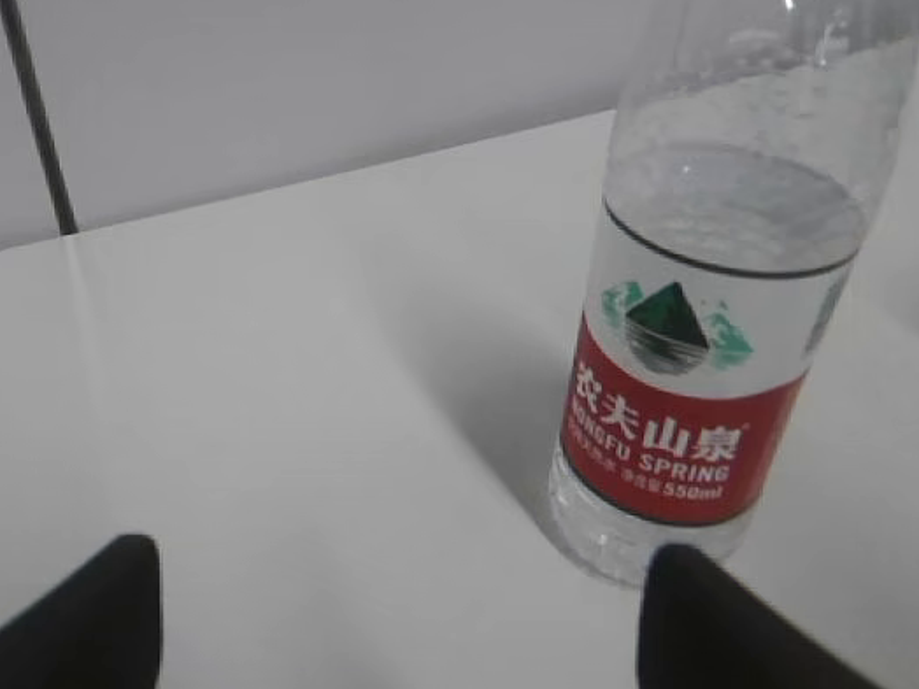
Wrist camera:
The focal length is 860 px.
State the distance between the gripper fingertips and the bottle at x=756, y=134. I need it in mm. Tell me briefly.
roughly 132mm
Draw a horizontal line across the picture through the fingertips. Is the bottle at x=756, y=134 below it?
No.
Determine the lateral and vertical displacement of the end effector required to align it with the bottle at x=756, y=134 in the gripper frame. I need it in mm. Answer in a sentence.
Move 77mm to the right and 49mm up.
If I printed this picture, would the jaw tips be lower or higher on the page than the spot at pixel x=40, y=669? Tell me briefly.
The jaw tips are higher in the picture.
